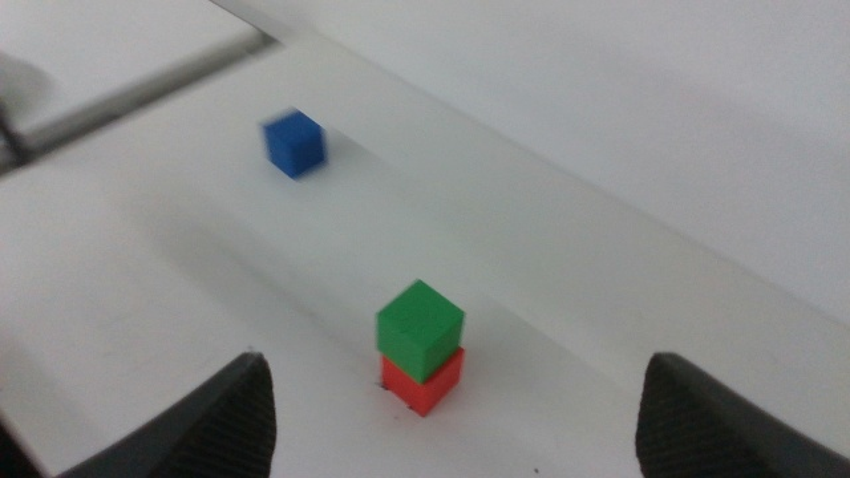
<question>How close are the fingertips to the red cube at (420, 396), distance-wise? [cm] Say it as you would aloud.</question>
<answer>Thirty-nine centimetres.</answer>
<question>how far ahead along the gripper direction is the small matte green cube at (420, 319)
[cm] Say it as you would aloud.</question>
<answer>Thirty-one centimetres.</answer>
<question>Is the target, the small matte green cube at (420, 319), left or right of where the fingers are?</question>
<answer>Left.</answer>
